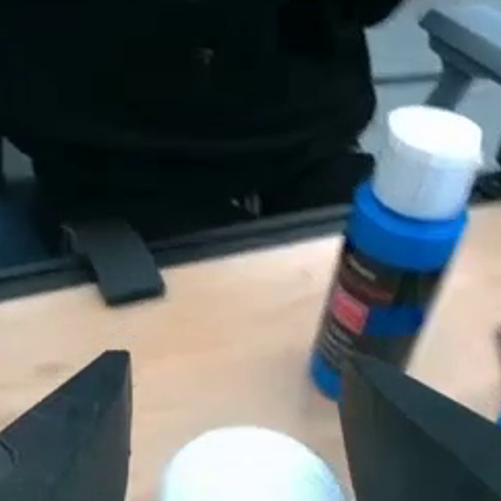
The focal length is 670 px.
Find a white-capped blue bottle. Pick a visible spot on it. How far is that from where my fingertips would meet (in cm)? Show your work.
Where the fingertips would meet: at (250, 428), depth: about 10.9 cm
White-capped blue bottle: at (408, 210), depth: about 18.8 cm
Forward = object depth - fingertip depth = 18.8 - 10.9 = 7.9 cm
Right of the fingertips: about 5.2 cm
Down from the fingertips: about -4.7 cm
Straight-line distance = sqrt(forward^2 + right^2 + down^2) = sqrt(7.9^2 + 5.2^2 + (-4.7)^2) = 10.6 cm
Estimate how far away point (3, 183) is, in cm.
84.9
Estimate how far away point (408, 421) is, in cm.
8.2
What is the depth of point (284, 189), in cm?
73.2
